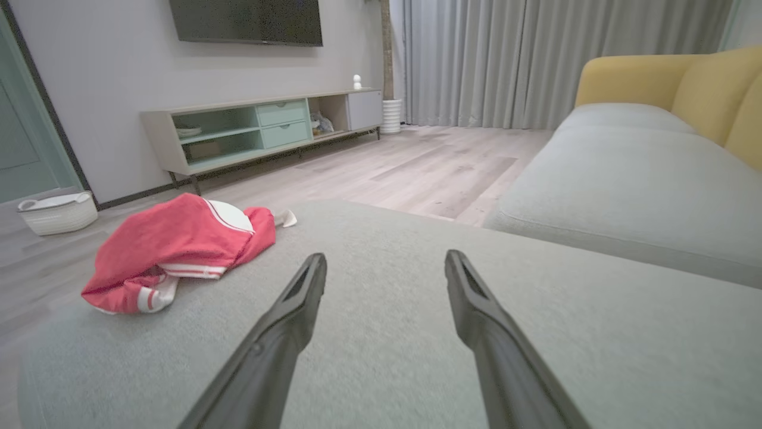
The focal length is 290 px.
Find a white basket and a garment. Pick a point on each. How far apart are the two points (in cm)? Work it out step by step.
White basket: at (57, 212), depth ≈ 139.7 cm
Garment: at (178, 247), depth ≈ 32.3 cm
Difference in the image plane ≈ 140.6 cm
Depth difference = 139.7 - 32.3 = 107.4 cm
Total distance = √(difference in the image plane² + depth difference²) = √(140.6² + 107.4²) = 176.9 cm
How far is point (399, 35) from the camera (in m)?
3.608
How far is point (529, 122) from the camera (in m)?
3.247
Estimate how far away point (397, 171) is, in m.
2.042
